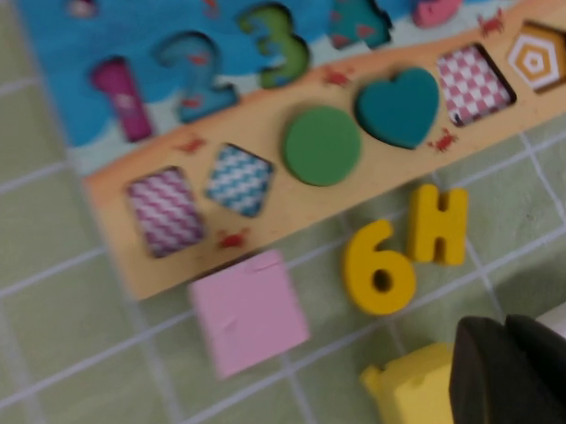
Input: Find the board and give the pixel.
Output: 100,191
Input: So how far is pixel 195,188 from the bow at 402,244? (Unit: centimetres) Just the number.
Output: bow not found
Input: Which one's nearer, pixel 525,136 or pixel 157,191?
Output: pixel 157,191
